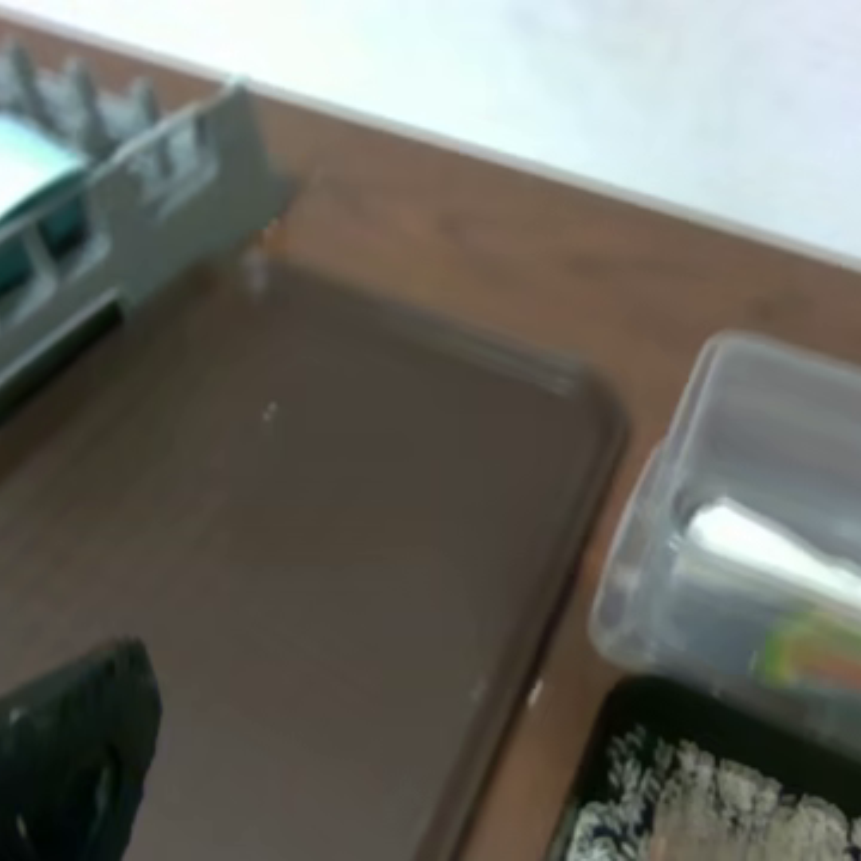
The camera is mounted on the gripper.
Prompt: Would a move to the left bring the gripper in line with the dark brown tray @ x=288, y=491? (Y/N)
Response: Y

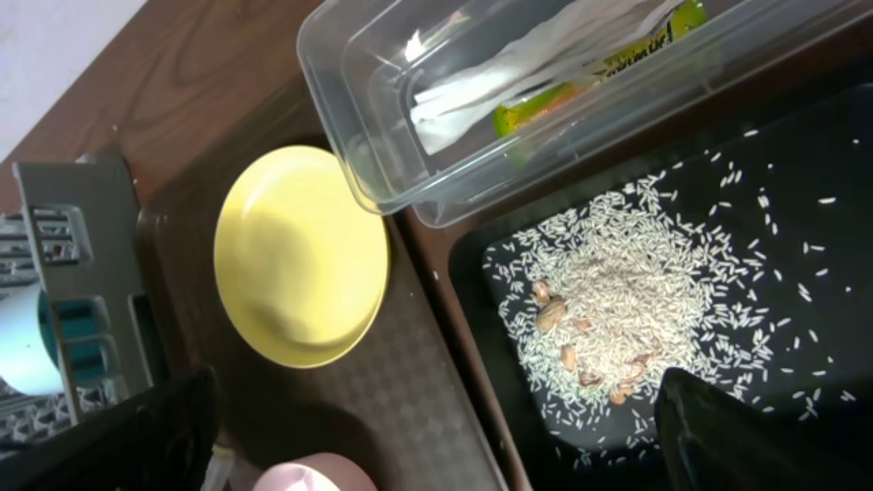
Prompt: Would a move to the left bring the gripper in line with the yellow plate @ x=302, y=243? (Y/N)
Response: Y

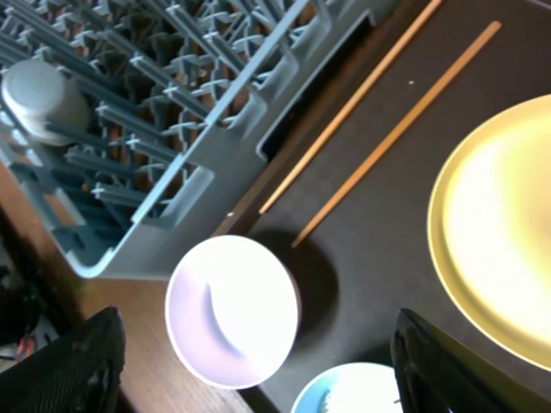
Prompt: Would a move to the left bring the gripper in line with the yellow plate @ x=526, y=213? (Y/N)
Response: N

